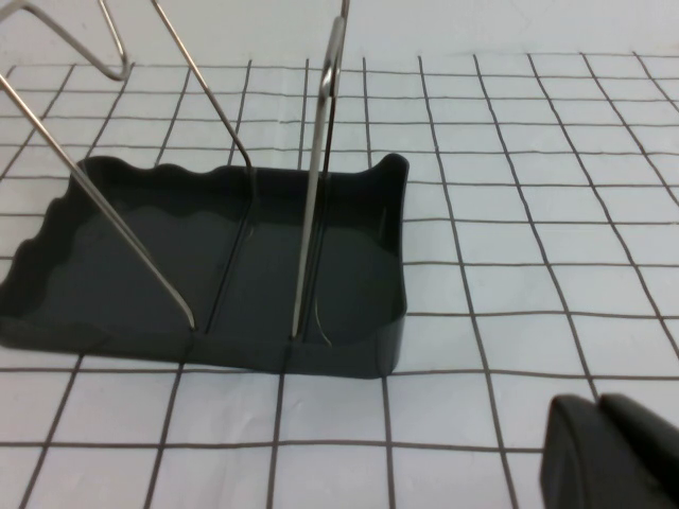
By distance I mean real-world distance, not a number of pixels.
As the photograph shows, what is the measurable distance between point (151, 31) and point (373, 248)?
0.30m

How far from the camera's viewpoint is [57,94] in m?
0.53

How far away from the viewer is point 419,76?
1.917 feet

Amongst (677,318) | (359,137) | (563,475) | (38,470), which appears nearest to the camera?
(563,475)

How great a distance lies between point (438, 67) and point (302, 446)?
411mm

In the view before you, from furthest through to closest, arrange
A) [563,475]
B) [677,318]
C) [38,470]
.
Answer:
[677,318], [38,470], [563,475]

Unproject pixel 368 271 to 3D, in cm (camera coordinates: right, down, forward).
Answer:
(2.0, 0.2, 39.9)

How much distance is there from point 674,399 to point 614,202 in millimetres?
171

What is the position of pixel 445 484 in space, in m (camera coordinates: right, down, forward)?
(0.051, 0.101, 0.304)

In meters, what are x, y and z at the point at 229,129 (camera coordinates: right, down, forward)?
(-0.083, -0.107, 0.498)

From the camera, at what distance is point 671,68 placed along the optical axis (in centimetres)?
62.4

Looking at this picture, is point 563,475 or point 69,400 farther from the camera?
point 69,400

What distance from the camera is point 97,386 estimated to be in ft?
1.09

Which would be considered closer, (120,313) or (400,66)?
(120,313)

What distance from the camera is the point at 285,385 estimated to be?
337 mm

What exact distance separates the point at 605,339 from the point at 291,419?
0.618 ft

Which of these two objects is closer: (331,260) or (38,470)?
(38,470)

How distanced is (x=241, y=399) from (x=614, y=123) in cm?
40.4

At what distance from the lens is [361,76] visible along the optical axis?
578mm

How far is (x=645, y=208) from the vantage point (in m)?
0.47

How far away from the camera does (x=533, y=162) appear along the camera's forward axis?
50.0cm

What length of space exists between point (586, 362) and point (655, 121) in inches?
11.52

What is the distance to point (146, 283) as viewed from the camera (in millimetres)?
382
